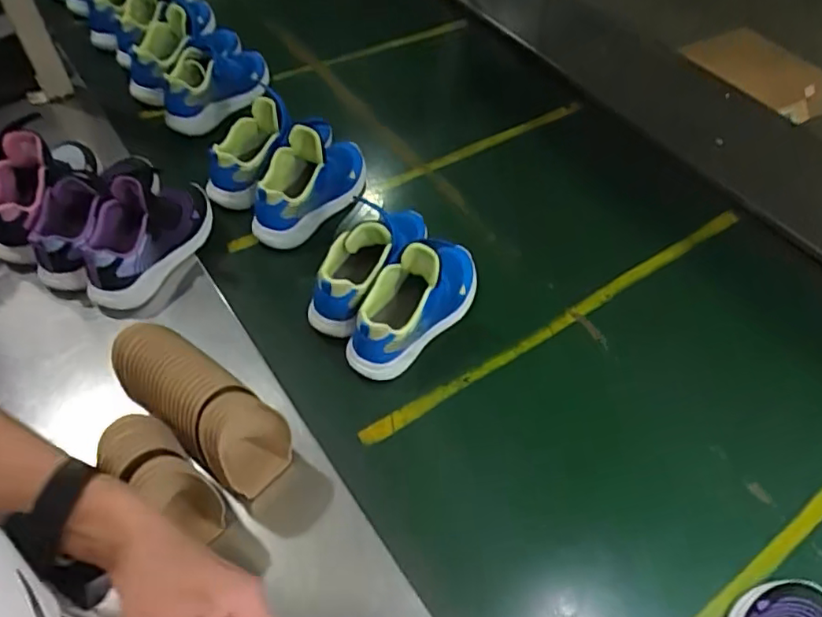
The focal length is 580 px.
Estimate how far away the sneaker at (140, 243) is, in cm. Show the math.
Edge pixels: (129, 176), (129, 310)
Real size parallel to the image plane: about 16.2 cm
Size in the image = 310 - 176 = 134 px
Depth = focal length * real size / size in the image = 580 * 16.2 / 134 = 70.1 cm
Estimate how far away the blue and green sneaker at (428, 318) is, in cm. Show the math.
Edge pixels: (350, 366), (467, 249)
Real size parallel to the image plane: about 20.1 cm
Size in the image = sqrt((467 - 350)^2 + (366 - 249)^2) = 165 px
Depth = focal length * real size / size in the image = 580 * 20.1 / 165 = 70.7 cm
